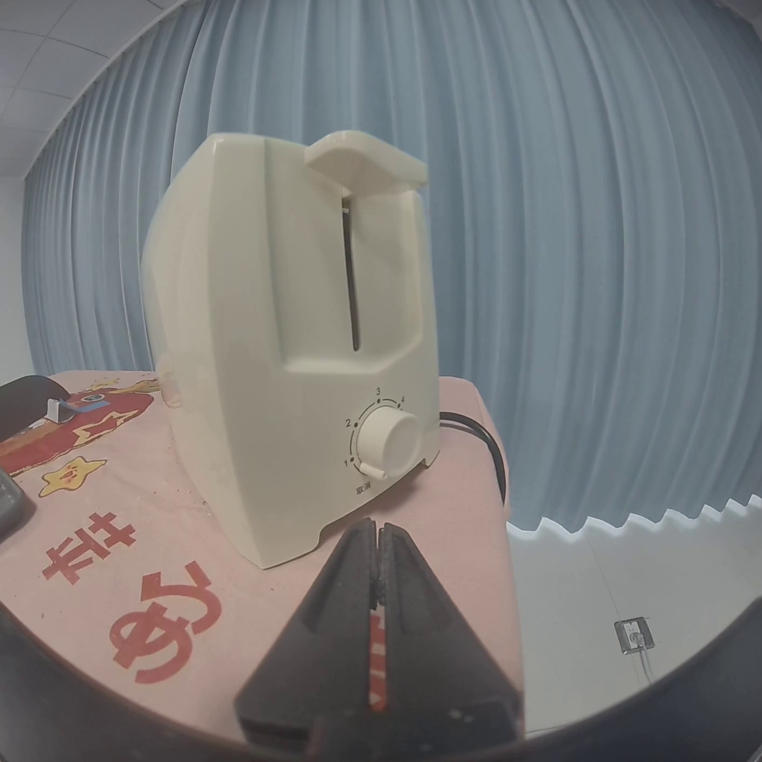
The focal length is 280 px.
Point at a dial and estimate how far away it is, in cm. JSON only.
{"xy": [386, 441], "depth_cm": 10.8}
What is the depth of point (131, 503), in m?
0.12
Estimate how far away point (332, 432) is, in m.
0.10
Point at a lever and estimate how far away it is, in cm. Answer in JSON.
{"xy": [366, 163], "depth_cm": 7.7}
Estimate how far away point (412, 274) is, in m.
0.13
